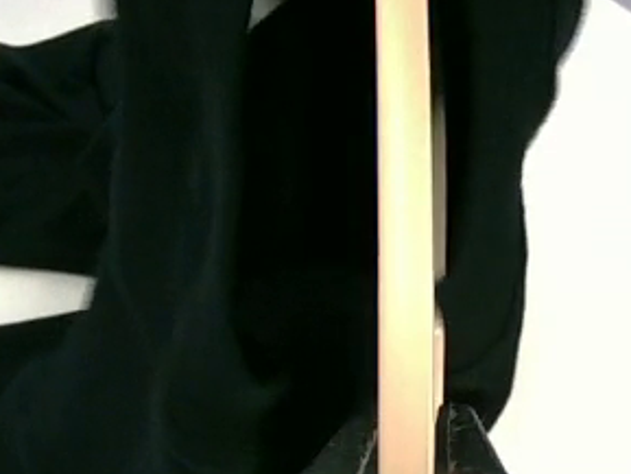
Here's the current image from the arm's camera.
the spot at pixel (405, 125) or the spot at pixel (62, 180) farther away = the spot at pixel (62, 180)
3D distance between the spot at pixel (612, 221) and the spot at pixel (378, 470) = 19.5in
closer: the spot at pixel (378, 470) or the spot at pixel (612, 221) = the spot at pixel (378, 470)
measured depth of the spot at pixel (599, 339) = 19.5in
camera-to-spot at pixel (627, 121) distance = 24.3in
